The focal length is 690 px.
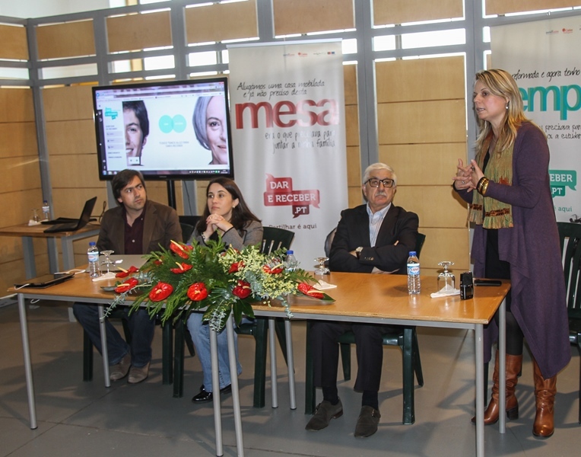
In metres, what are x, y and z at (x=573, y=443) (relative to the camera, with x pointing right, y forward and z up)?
(1.31, 3.20, -1.00)

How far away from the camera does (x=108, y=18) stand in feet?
20.4

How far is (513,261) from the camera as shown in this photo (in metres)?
3.21

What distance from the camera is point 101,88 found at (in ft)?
19.2

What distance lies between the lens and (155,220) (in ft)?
14.9

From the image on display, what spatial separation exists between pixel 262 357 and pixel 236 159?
2.16 metres

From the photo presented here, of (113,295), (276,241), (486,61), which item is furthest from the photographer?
(486,61)

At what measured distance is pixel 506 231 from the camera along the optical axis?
325 cm

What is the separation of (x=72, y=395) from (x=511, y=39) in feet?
12.2

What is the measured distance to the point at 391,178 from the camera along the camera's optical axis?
401 cm

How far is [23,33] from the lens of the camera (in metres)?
6.53

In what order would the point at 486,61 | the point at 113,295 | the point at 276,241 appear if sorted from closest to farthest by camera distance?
the point at 113,295 → the point at 276,241 → the point at 486,61

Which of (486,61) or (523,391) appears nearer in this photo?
(523,391)

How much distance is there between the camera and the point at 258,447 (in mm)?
3346

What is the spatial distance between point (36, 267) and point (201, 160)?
2.28 metres

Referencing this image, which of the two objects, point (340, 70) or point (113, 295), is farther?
point (340, 70)

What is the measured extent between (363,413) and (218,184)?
5.04ft

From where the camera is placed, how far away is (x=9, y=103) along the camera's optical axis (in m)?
6.41

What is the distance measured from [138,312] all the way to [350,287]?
4.94 ft

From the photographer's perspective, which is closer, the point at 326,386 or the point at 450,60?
the point at 326,386

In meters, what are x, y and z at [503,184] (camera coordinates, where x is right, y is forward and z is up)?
(0.98, 3.18, 0.20)

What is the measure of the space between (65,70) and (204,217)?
3430 mm

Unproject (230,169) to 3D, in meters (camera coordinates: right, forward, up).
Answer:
(-0.49, 5.65, 0.48)
